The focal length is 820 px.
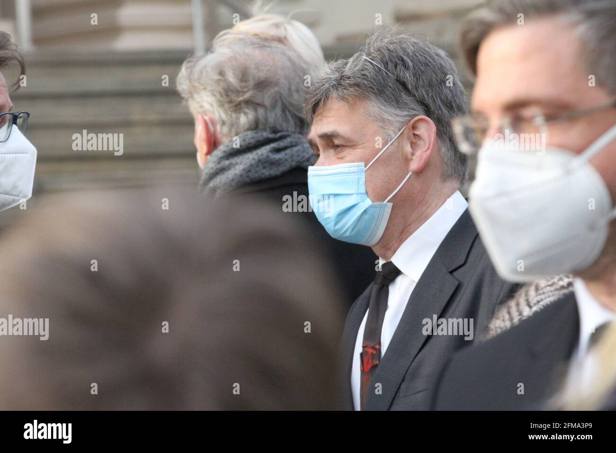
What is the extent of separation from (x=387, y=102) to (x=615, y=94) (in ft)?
4.47

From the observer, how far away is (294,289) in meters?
1.19

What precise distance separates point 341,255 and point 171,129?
4.74m

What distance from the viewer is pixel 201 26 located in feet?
29.3

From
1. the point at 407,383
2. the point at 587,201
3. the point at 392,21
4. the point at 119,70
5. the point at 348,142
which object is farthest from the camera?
the point at 392,21

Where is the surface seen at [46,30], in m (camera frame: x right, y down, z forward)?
(-3.51, -2.63, 11.04)

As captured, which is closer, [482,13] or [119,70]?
[482,13]

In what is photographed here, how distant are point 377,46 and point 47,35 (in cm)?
895

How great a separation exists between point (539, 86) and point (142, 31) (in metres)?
9.39

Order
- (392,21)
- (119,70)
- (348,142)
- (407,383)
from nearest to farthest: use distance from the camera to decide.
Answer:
1. (407,383)
2. (348,142)
3. (119,70)
4. (392,21)

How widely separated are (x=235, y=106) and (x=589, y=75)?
6.86 ft

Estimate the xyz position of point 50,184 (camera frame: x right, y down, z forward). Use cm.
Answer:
(-223, -37, 713)

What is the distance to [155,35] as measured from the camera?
1059cm

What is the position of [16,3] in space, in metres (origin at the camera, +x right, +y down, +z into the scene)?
(-3.66, -2.81, 10.36)

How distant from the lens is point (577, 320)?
6.30ft

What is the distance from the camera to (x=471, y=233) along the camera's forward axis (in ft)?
9.38

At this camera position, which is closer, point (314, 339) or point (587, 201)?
point (314, 339)

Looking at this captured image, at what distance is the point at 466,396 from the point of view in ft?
6.82

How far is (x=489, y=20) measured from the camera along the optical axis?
2021 mm

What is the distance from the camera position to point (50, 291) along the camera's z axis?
40.4 inches

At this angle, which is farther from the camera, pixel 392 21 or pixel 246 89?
pixel 392 21

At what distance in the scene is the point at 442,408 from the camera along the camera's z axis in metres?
2.13
